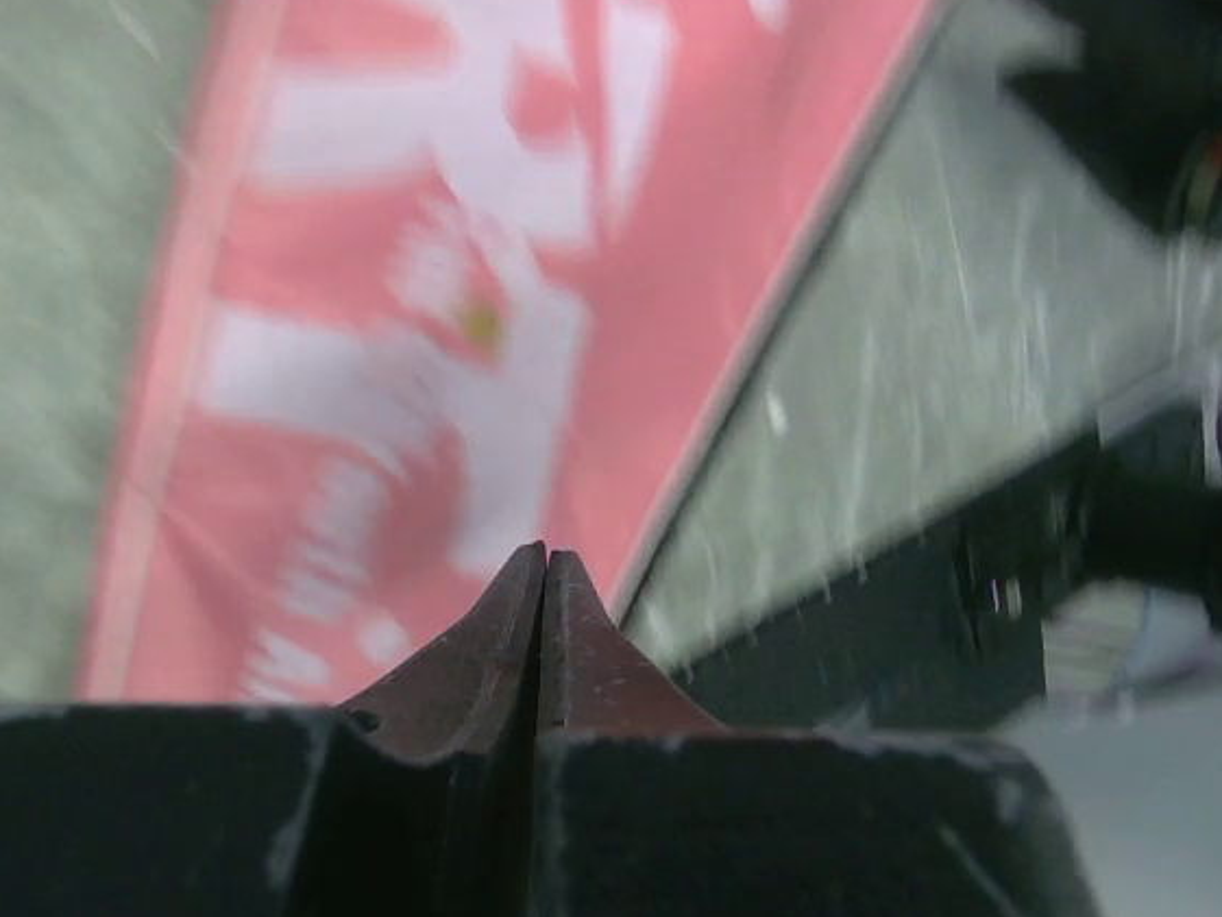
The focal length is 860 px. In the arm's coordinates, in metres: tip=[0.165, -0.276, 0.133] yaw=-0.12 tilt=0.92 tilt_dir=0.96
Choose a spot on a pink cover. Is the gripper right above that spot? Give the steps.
Pink cover: at (510, 179)
Going straight down, the gripper lands at: (352, 485)
Offset right in the image ≈ 0.049 m
Offset up in the image ≈ 0.094 m
Image right, in the arm's axes = (cos(yaw), sin(yaw)) = (cos(-0.12), sin(-0.12)) = (0.993, -0.120)
Image up, in the arm's axes = (-sin(yaw), cos(yaw)) = (0.120, 0.993)
Move = offset right × image right + offset up × image up = 0.049 × (0.993, -0.120) + 0.094 × (0.120, 0.993) = (0.060, 0.087) m
Target = tip + move = (0.165, -0.276) + (0.060, 0.087) = (0.225, -0.189) m
Length of the move = √(0.060² + 0.087²) = 0.106 m
Lined up (within 0.02 m)? 0.106 ≥ 0.02, so no
